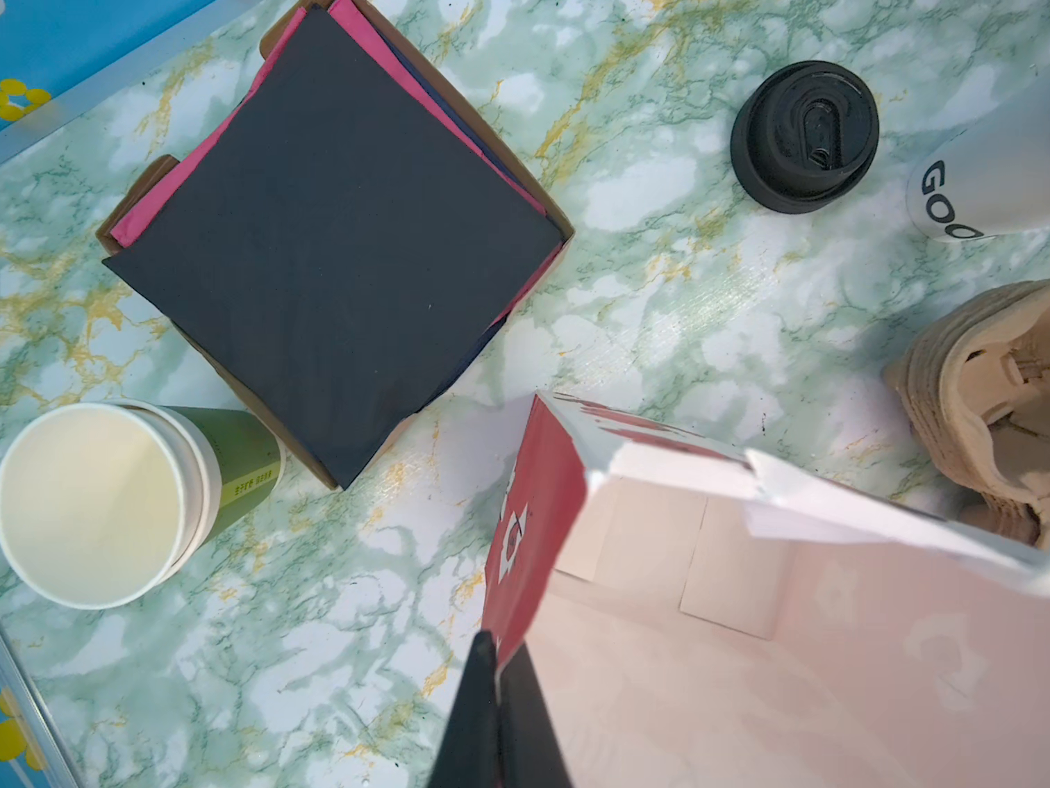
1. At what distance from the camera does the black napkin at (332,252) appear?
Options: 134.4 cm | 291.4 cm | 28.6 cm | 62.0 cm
28.6 cm
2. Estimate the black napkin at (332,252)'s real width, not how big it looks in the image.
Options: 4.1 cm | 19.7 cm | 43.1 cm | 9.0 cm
19.7 cm
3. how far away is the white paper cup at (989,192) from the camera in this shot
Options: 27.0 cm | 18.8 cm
27.0 cm
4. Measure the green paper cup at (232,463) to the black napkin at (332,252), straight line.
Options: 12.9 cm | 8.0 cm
12.9 cm
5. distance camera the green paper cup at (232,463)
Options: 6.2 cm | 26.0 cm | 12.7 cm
26.0 cm
